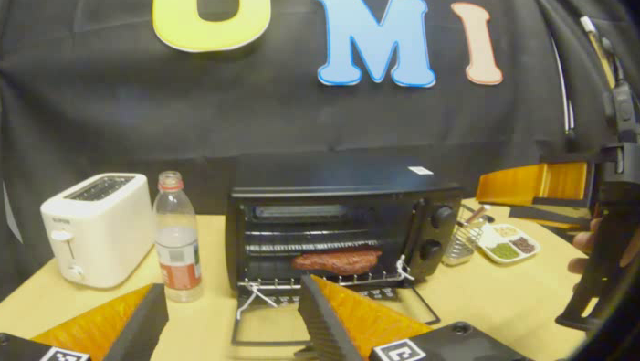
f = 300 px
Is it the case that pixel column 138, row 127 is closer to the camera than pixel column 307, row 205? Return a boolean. False
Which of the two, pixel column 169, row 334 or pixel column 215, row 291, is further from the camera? Pixel column 215, row 291
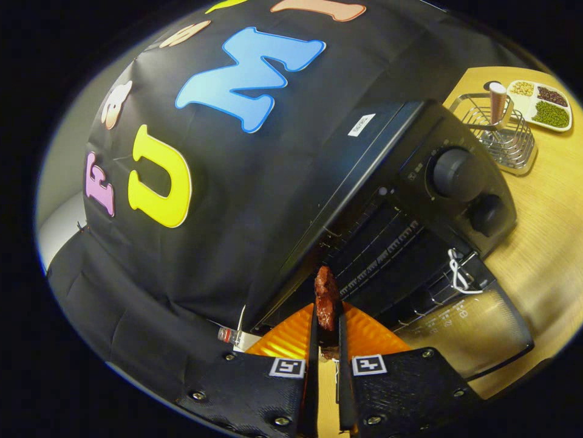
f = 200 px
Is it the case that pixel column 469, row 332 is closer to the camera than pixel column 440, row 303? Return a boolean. True
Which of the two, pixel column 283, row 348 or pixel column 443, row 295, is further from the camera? Pixel column 443, row 295
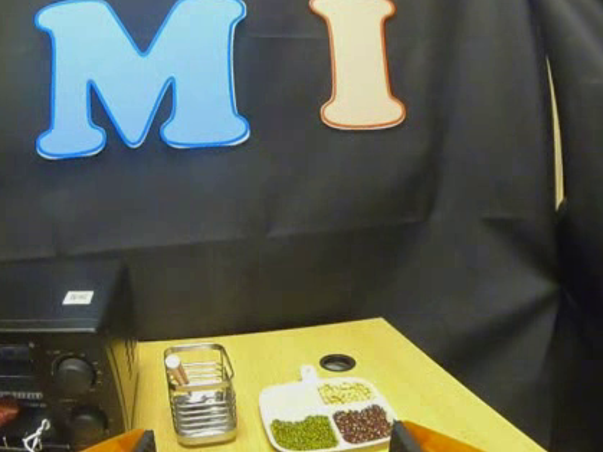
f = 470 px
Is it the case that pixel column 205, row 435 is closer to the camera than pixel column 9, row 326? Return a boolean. False
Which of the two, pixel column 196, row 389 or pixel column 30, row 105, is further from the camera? Pixel column 30, row 105
